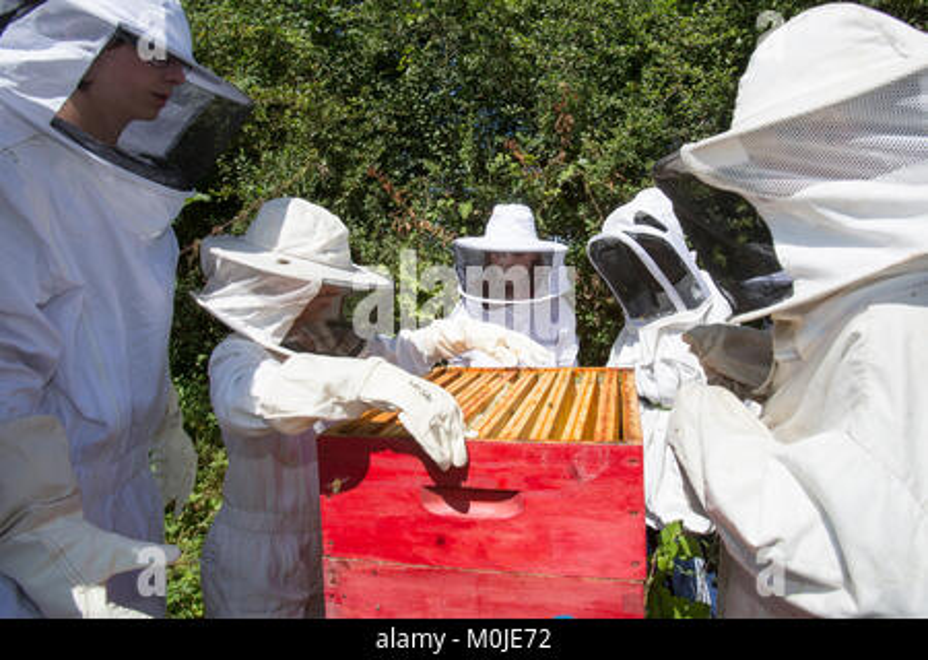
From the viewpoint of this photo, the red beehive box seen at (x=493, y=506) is 79.6 cm away.
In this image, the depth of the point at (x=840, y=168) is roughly 68.0 cm.
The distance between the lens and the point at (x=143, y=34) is 91.9 cm.
